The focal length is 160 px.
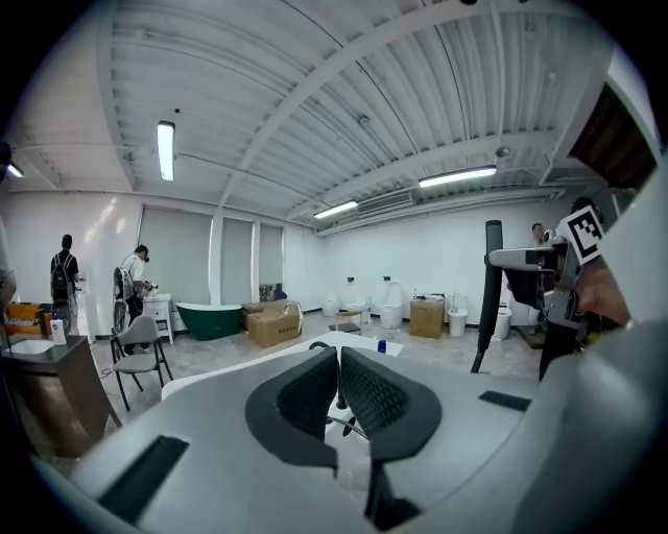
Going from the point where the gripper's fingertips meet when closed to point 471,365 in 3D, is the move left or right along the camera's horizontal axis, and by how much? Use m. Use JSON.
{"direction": "right", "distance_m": 1.716}

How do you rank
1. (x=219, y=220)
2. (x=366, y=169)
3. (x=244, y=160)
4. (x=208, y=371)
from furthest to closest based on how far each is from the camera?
(x=219, y=220), (x=366, y=169), (x=244, y=160), (x=208, y=371)

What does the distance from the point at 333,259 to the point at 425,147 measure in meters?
3.959

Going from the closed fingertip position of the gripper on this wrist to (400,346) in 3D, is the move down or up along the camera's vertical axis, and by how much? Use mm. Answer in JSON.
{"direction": "down", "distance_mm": 583}

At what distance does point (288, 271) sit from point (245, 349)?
8.385ft

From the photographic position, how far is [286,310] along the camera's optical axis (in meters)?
2.715

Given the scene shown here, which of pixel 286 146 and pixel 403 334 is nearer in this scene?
pixel 286 146

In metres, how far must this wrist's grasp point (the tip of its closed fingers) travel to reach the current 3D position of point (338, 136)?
2.378

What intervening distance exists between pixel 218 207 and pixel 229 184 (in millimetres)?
1191

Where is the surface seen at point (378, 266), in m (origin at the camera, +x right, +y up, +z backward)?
(1.115, 0.049, -4.205)

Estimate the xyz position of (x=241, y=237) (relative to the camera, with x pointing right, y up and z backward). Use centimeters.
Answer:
(-240.5, 78.3, -358.7)

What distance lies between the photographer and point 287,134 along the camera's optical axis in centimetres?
161.1

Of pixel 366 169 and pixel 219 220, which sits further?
pixel 219 220

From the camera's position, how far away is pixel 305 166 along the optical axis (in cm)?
231.8

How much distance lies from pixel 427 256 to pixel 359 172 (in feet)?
7.903

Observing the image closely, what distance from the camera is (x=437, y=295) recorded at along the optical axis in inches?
120.14

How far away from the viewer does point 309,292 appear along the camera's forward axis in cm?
491.3

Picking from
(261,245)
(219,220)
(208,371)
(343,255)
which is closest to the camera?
(208,371)

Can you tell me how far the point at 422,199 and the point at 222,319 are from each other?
200.78 inches

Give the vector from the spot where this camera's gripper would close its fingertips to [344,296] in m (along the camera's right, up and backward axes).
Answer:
(0.231, -0.832, -4.733)

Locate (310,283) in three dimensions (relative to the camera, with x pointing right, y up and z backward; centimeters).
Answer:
(-84.9, -47.4, -495.5)

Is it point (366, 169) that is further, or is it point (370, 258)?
point (370, 258)

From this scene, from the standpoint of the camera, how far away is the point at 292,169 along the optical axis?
2.380 metres

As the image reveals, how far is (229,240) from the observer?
3357 millimetres

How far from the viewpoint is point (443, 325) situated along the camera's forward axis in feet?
9.227

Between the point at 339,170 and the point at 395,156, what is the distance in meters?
0.944

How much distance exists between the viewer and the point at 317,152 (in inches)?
79.62
